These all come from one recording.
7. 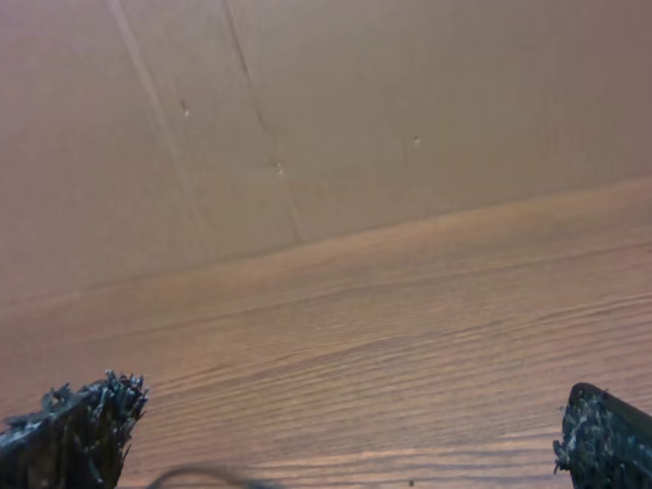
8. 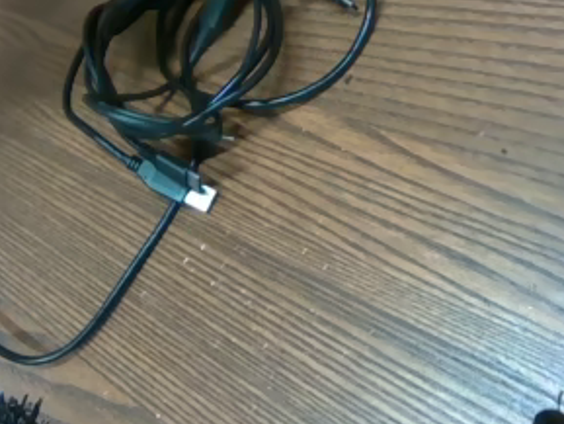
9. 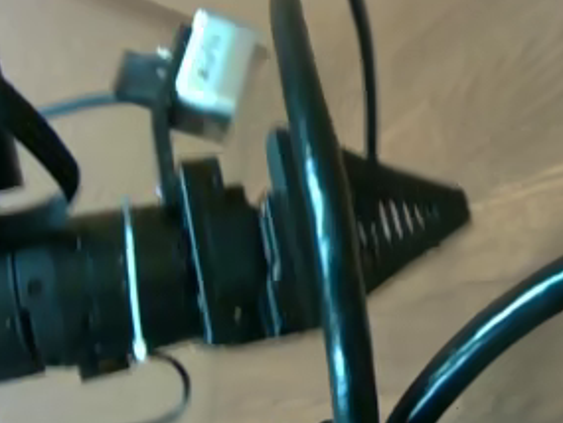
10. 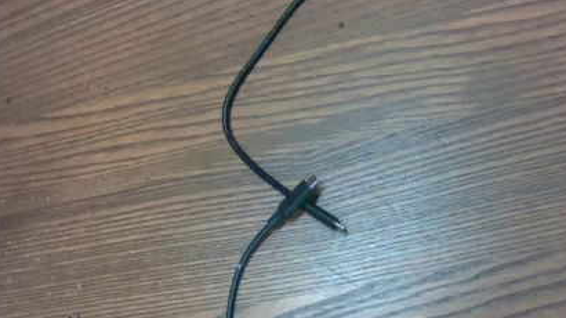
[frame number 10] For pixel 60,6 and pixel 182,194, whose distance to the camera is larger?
Pixel 60,6
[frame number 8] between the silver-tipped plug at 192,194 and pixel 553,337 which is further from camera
The silver-tipped plug at 192,194
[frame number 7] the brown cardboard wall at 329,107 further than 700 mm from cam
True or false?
False
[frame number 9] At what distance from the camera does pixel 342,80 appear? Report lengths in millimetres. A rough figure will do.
792 mm
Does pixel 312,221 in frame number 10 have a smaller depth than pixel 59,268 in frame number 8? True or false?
True
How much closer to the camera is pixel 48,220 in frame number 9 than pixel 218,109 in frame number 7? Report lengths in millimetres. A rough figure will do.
357 mm
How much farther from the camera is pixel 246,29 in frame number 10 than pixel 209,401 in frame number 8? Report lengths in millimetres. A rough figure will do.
55 mm
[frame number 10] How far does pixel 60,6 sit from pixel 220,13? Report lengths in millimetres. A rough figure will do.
140 mm
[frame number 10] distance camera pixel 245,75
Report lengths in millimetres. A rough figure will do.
323 mm
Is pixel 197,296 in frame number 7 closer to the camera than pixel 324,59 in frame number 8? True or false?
False
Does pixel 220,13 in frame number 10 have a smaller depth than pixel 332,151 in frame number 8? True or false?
False
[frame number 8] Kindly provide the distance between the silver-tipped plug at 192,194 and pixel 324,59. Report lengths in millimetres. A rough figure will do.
94 mm
